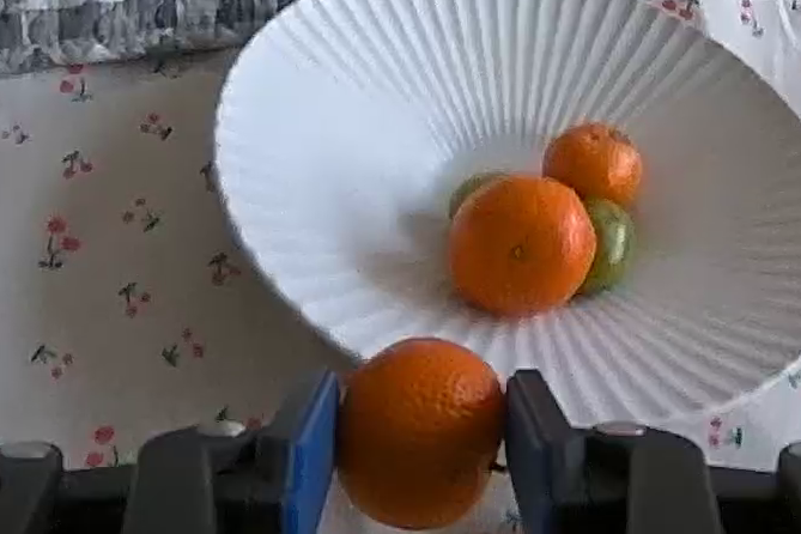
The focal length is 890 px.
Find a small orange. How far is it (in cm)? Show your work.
Position in the image: (525, 231)
Edge pixels: (448, 245), (595, 245)
Size in the image = 595 − 448 = 147 px
True size ≈ 4.2 cm
Distance from the camera = focal length × true size / size in the image = 890 × 4.2 / 147 = 25.4 cm
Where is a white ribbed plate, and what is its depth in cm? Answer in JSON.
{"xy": [390, 85], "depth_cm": 32.6}
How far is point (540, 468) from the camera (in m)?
0.107
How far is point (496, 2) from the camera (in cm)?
35.5
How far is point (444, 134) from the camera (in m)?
0.329
